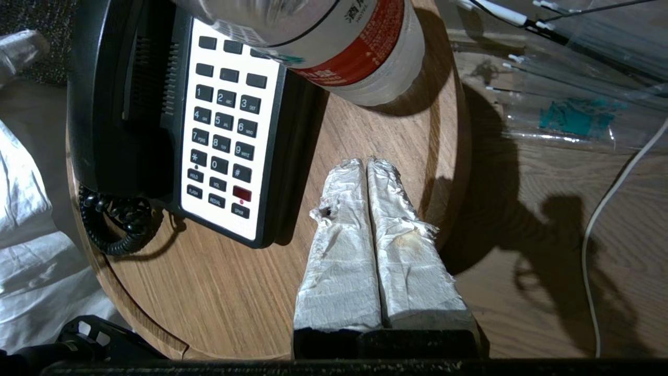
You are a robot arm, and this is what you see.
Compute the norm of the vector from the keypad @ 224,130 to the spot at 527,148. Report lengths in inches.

26.4 in.

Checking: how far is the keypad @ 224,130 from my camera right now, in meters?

0.228 m.

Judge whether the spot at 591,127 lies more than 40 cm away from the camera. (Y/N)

Y.

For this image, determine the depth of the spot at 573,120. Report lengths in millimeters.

575 mm.

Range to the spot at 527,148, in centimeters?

69.7 cm.

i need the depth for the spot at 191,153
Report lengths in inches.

9.6 in.

